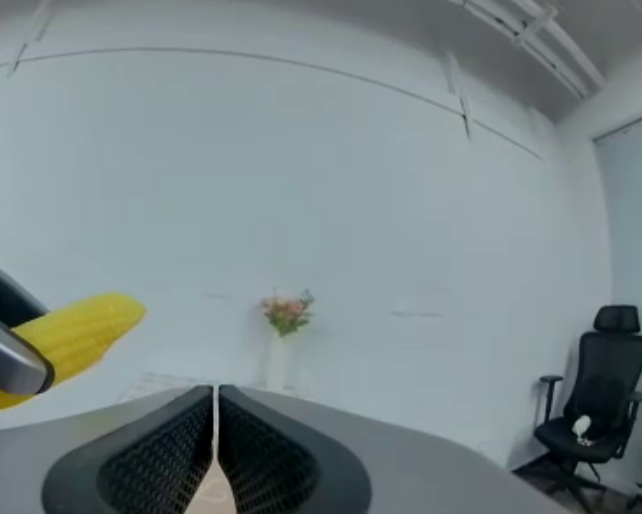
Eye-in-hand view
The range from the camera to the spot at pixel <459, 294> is 1.236 meters.
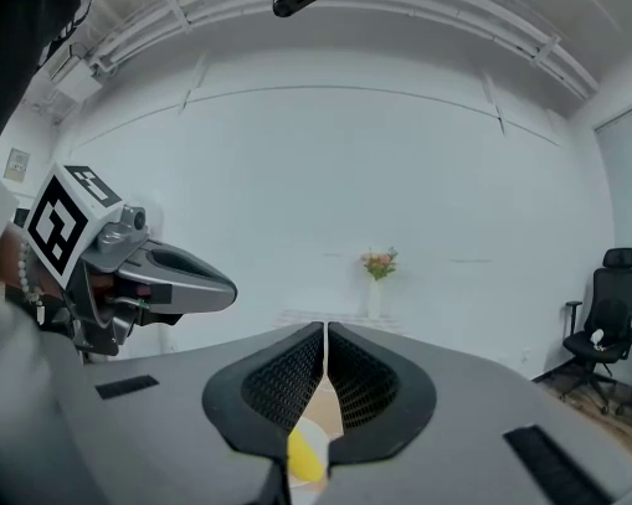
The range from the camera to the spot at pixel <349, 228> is 0.942 meters.
